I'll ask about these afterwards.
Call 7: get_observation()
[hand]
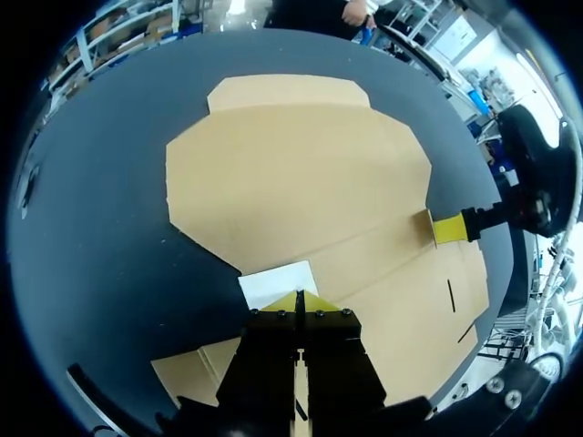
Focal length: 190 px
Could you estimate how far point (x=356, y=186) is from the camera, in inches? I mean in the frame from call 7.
It's about 6.2 in away.
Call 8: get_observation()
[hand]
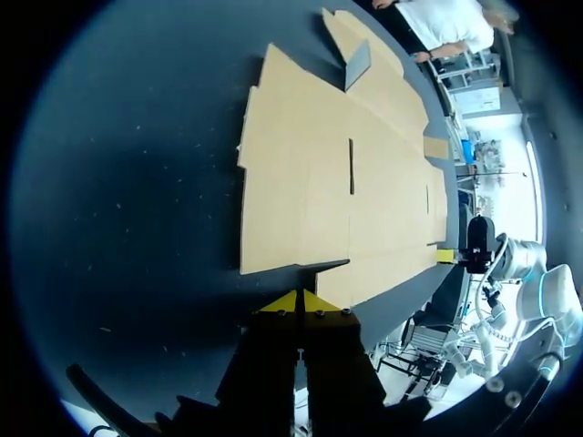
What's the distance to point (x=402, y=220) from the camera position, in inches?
7.4 in, roughly.
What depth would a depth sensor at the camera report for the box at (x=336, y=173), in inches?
Estimated at 4.9 in.
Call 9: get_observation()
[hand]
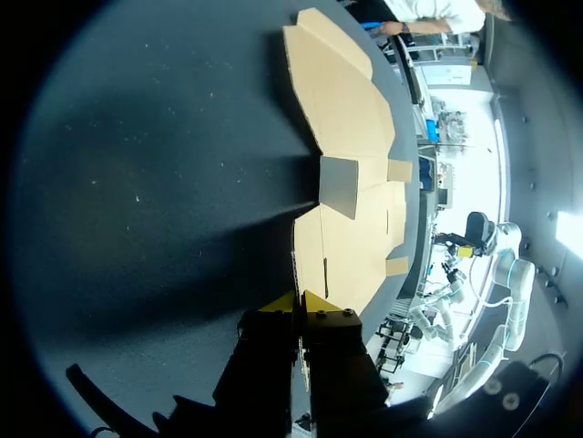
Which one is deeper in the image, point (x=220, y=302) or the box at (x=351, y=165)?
Looks like the box at (x=351, y=165).
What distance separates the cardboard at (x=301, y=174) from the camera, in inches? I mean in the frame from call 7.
The camera is 5.8 in from the cardboard at (x=301, y=174).
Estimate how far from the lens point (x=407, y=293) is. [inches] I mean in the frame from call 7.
Looks like 5.7 in.
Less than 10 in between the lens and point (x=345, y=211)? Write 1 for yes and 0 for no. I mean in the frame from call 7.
1
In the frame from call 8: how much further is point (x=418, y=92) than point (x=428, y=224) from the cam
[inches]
The gap is 2.1 in.
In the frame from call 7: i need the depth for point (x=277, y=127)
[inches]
Approximately 6.0 in.
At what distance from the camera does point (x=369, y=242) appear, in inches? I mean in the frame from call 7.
Around 5.8 in.
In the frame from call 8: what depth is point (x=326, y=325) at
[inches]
Close to 2.8 in.
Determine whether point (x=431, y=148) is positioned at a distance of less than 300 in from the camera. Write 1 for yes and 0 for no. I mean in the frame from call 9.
1
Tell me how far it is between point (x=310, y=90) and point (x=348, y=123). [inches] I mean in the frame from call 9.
Around 2.4 in.
